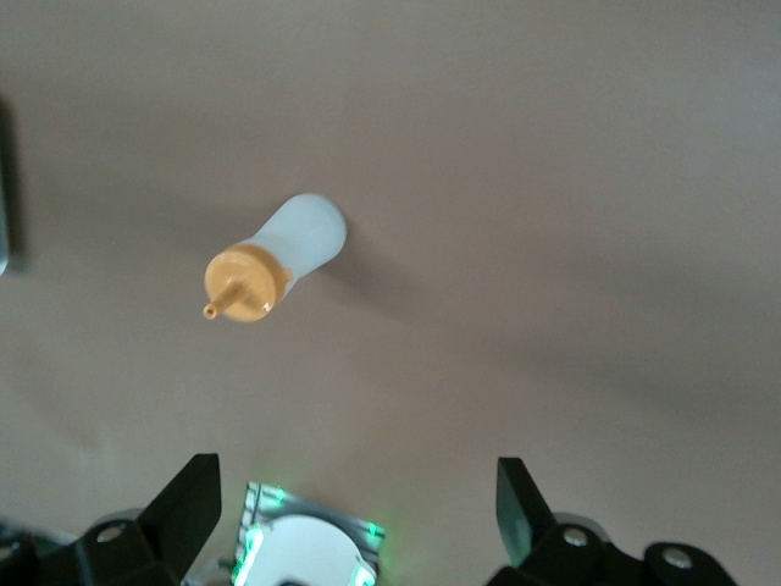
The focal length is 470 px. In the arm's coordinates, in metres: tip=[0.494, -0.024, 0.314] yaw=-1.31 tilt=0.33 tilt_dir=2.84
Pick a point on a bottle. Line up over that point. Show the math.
Bottle: at (253, 274)
Spot straight below the gripper: (436, 233)
Gap right in the image ~ -0.109 m
Gap up in the image ~ 0.011 m (measured parallel to the ground, though from here the point appears below the landing spot)
Image right, in the arm's axes = (cos(yaw), sin(yaw)) = (cos(-1.31), sin(-1.31)) = (0.258, -0.966)
Image up, in the arm's axes = (-sin(yaw), cos(yaw)) = (0.966, 0.258)
Move = gap right * image right + gap up * image up = -0.109 * (0.258, -0.966) + 0.011 * (0.966, 0.258) = (-0.017, 0.108) m
Goal = tip + move = (0.494, -0.024) + (-0.017, 0.108) = (0.477, 0.084) m
Distance to move = sqrt((-0.017)**2 + 0.108**2) = 0.109 m
Already lined up (within 0.02 m)? 0.109 >= 0.02, so no
